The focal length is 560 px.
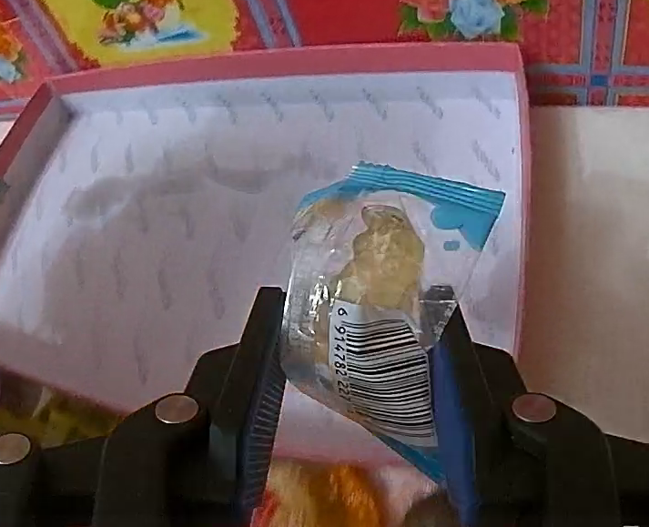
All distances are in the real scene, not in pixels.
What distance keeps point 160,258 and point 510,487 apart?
21.1cm

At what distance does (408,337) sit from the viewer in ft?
0.340

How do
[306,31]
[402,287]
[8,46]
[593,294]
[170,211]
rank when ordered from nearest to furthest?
1. [402,287]
2. [593,294]
3. [306,31]
4. [170,211]
5. [8,46]

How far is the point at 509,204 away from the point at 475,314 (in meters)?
0.049

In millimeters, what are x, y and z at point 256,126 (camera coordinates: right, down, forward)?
(-35, -69, 279)

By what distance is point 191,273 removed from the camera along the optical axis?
24.3 centimetres

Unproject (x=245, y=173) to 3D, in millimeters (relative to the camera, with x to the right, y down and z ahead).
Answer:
(-38, -43, 264)

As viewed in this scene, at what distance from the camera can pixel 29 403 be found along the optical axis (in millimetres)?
229

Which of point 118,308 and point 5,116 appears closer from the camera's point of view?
point 118,308

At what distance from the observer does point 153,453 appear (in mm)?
71

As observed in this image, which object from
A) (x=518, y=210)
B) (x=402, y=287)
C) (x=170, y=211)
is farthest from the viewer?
(x=170, y=211)

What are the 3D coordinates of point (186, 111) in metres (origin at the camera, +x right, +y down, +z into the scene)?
(-0.078, -0.083, 0.299)

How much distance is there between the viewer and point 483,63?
0.746 feet

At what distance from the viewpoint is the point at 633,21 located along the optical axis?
19.2 cm

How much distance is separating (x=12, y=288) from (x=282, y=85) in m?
0.182

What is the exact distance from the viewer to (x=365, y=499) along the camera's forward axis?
17.2cm

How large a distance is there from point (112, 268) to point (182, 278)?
1.64 inches

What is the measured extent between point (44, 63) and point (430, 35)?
0.237 m

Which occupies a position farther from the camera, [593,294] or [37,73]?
[37,73]

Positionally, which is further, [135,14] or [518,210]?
[135,14]

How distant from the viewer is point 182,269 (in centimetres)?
24.6

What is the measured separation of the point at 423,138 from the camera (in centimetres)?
24.4

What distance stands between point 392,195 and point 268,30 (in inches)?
6.30
